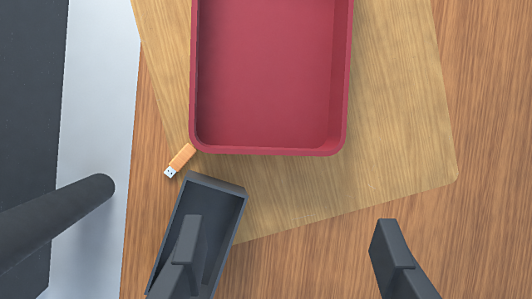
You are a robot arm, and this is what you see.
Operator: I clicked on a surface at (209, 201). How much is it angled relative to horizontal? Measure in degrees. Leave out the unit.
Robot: 0
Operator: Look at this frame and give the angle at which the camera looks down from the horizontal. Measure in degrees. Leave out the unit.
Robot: 80
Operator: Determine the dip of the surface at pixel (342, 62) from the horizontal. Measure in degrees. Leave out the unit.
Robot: 88
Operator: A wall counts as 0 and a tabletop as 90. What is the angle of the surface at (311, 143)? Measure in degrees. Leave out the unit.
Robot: 90
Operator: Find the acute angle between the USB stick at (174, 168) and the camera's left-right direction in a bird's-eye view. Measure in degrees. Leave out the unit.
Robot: 48
